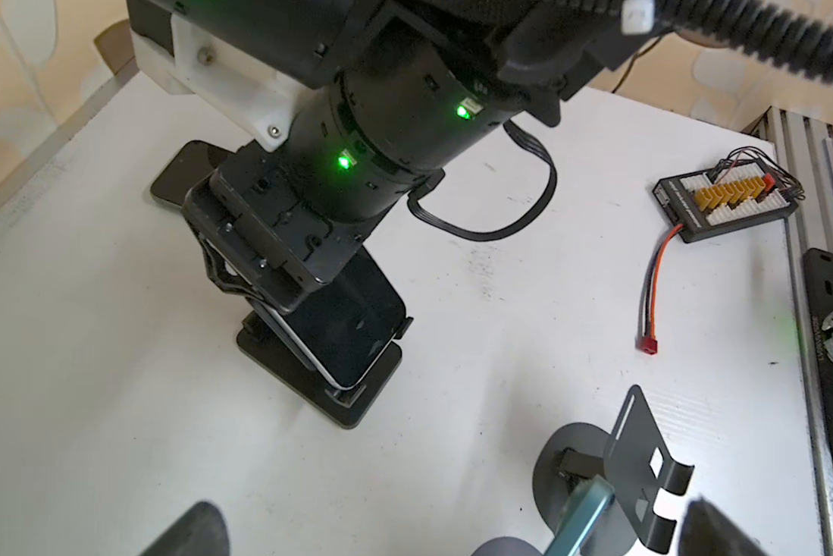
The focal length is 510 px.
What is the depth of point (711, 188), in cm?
51.5
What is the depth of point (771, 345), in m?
0.451
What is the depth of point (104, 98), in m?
0.529
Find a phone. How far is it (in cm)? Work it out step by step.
Location: (197, 158)
Edges: (159, 202), (211, 145)
Size in the image = sqrt((211 - 159)^2 + (202 - 145)^2) = 77 px
True size ≈ 6.8 cm
Depth = focal length * true size / size in the image = 510 * 6.8 / 77 = 45.0 cm
